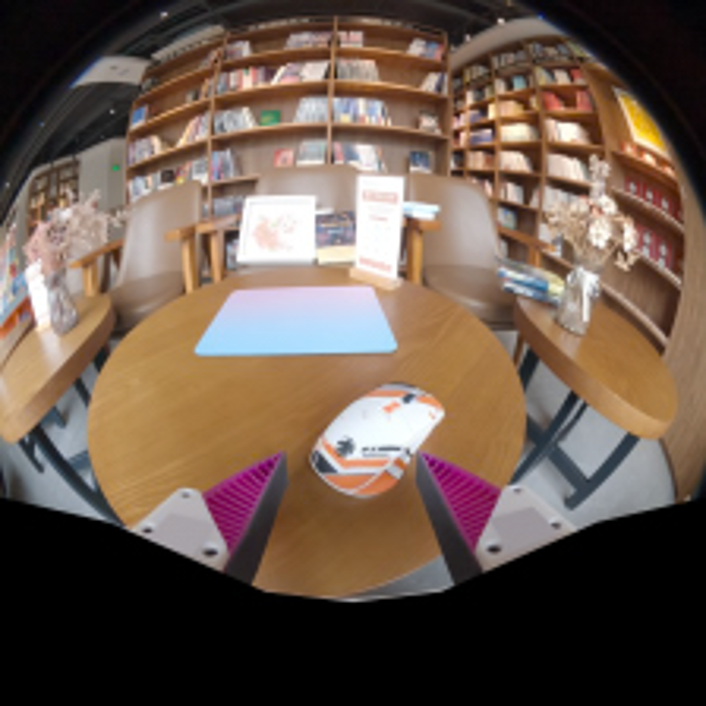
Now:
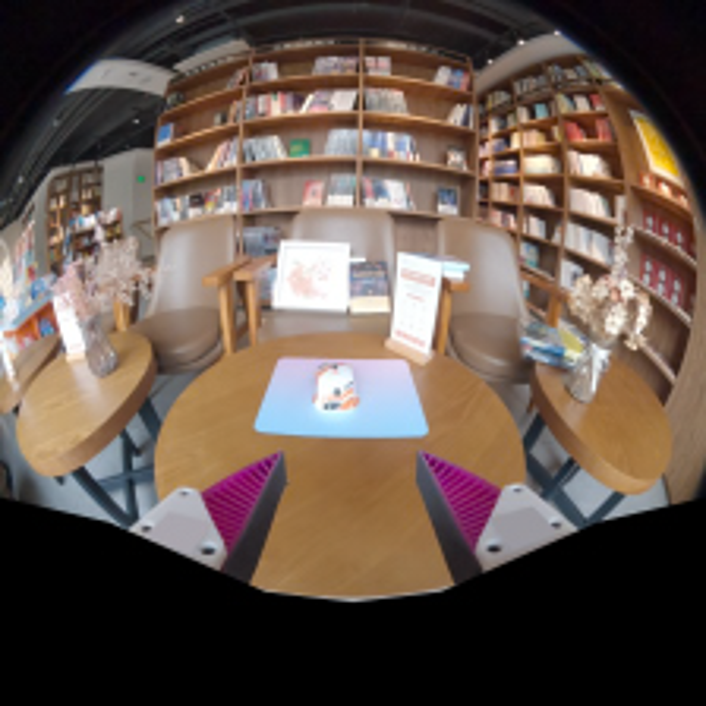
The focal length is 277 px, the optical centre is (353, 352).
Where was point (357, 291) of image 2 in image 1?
[324, 241]
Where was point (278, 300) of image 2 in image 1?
[244, 255]
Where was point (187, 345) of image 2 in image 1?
[149, 303]
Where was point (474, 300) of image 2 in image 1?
[448, 251]
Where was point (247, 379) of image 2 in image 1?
[196, 312]
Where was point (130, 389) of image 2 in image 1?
[85, 336]
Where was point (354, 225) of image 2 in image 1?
[321, 179]
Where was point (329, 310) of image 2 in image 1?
[295, 261]
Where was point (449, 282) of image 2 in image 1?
[418, 221]
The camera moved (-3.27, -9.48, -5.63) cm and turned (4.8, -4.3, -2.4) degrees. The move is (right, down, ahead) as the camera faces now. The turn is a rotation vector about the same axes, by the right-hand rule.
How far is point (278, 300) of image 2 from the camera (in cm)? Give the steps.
Same point in image 1: (244, 255)
Lens distortion: too large to triangulate
Depth by eye ≈ 103.5 cm
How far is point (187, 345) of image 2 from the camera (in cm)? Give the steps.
Same point in image 1: (149, 303)
Lens distortion: too large to triangulate
Depth by eye ≈ 78.9 cm
